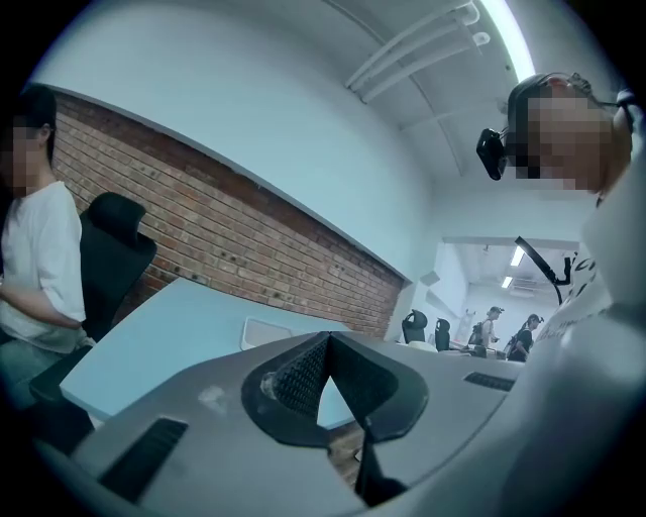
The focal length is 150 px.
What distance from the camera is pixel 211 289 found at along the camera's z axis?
73.4 centimetres

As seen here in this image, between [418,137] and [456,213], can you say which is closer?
[418,137]

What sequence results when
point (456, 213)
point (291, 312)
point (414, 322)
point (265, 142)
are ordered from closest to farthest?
point (265, 142)
point (291, 312)
point (414, 322)
point (456, 213)

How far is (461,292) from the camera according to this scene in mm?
3601

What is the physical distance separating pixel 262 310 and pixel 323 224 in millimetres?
724

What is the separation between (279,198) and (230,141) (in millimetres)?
438

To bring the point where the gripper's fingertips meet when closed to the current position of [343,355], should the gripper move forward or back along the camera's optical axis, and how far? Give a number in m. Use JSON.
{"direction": "back", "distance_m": 0.020}

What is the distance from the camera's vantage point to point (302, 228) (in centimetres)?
103.9

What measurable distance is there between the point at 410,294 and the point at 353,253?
1023 mm

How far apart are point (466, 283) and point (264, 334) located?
19.615 ft

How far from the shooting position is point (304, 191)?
0.880m

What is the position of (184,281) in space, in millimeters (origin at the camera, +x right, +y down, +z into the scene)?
(-739, 122, 629)

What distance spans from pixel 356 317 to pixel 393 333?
27.36 inches

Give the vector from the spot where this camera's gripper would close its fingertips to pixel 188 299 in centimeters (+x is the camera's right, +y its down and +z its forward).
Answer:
(-57.2, 11.8, 38.4)

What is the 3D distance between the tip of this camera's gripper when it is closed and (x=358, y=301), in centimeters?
138.5

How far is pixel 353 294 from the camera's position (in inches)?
53.72

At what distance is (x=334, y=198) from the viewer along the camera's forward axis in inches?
39.51

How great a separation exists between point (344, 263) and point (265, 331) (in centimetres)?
87.0

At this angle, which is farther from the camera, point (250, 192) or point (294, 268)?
point (294, 268)

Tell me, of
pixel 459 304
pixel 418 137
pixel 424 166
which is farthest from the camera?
pixel 459 304

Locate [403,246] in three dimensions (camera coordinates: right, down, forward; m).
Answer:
(0.837, -0.120, 1.528)

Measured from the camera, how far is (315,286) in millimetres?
1135

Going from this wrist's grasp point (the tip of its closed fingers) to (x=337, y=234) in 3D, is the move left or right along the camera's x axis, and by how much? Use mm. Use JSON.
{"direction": "right", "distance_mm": 93}

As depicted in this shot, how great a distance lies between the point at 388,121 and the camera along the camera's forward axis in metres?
1.293

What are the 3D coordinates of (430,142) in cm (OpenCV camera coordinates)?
(133.3, -146.0, 142.6)

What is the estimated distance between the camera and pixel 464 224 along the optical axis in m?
1.499

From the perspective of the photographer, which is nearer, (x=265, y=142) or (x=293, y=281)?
(x=265, y=142)
